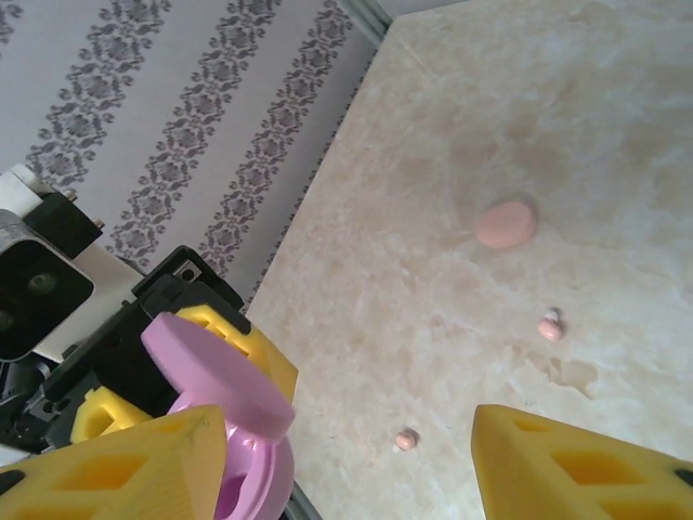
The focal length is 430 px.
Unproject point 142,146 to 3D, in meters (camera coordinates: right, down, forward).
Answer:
(-0.311, -0.179, 0.644)

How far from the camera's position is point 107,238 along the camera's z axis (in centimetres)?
65.3

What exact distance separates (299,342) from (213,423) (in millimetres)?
544

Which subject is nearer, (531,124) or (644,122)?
(644,122)

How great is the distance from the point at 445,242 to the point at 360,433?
24.4 centimetres

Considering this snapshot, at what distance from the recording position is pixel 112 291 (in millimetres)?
195

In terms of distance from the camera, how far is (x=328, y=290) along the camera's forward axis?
0.620 meters

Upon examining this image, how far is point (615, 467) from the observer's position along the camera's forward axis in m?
0.068

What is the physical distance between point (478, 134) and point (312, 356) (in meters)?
0.364

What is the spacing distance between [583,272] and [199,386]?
372 millimetres

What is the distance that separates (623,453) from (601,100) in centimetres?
46.1

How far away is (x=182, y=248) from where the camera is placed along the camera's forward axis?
0.691 feet

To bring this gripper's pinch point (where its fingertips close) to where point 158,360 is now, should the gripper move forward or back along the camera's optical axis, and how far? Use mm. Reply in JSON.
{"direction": "forward", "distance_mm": 23}

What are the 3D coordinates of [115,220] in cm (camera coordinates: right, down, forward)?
(-35.6, -6.8, 65.1)

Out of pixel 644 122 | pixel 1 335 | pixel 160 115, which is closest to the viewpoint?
pixel 1 335

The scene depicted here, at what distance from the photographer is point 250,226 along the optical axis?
0.785m

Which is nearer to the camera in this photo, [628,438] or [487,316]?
[628,438]

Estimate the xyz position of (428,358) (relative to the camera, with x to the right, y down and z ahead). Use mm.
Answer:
(89, 102, 464)

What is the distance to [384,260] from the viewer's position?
561 millimetres

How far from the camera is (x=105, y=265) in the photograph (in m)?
0.191

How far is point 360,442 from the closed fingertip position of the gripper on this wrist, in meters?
0.429

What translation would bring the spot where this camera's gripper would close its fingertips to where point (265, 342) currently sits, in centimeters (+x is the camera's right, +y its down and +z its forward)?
(-3.3, -0.4, 7.5)

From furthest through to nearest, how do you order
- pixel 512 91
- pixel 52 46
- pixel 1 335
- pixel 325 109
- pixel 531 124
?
pixel 325 109
pixel 52 46
pixel 512 91
pixel 531 124
pixel 1 335

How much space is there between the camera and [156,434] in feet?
0.248

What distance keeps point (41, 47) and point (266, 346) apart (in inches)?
23.83

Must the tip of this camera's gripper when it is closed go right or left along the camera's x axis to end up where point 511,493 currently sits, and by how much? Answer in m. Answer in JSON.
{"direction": "right", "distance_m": 0.028}

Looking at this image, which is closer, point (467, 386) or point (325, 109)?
point (467, 386)
